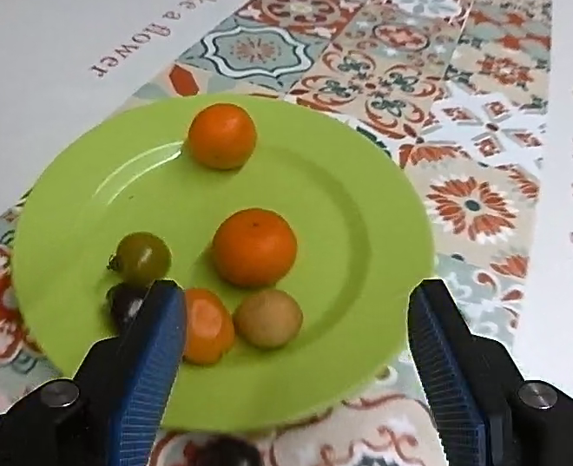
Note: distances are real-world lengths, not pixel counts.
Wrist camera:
line length the spot at (328, 162) to the spot at (255, 255): 98 millimeters
line length the spot at (332, 401) to the spot at (417, 158): 192 millimeters
line length the spot at (491, 420) to the spot at (174, 157): 280 millimeters
the spot at (255, 255) distance from lens: 249 millimeters
viewer distance to the spot at (417, 158): 351 millimeters
the spot at (174, 157) distance from lens: 327 millimeters
the spot at (328, 162) depth: 322 millimeters
